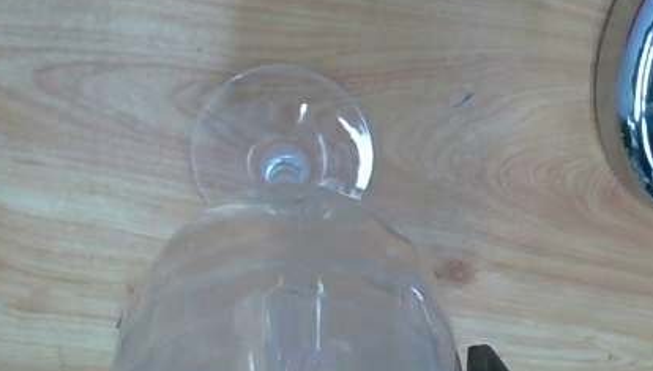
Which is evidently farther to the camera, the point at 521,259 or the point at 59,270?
the point at 521,259

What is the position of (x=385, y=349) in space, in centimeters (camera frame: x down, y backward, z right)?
(2.8, -11.4, 1.0)

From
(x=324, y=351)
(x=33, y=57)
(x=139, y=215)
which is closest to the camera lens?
(x=324, y=351)

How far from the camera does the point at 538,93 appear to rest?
26.9 centimetres

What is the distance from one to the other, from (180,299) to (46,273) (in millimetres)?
162

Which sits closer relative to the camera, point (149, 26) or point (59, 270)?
point (149, 26)

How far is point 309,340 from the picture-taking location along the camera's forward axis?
0.111 meters

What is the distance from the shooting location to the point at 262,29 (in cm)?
25.1

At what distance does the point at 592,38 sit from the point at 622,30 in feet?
0.041

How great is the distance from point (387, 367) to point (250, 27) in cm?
16.5

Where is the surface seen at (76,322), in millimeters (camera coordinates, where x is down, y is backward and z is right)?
(54, -279, -96)

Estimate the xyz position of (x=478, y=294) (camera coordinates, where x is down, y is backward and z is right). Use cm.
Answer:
(4.9, -29.7, 6.8)

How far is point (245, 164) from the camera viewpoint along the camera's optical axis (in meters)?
0.265

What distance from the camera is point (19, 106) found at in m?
0.251

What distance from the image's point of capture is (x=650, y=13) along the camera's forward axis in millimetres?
246

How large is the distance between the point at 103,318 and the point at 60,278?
0.87 inches

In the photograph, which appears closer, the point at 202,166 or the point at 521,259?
the point at 202,166

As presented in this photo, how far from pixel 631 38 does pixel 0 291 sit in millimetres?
256

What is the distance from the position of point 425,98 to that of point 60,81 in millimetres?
127

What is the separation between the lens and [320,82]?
10.18 inches

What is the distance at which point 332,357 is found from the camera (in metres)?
0.108

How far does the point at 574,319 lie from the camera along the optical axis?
30.8cm

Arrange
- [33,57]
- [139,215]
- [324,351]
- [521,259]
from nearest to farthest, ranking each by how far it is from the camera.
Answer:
[324,351], [33,57], [139,215], [521,259]
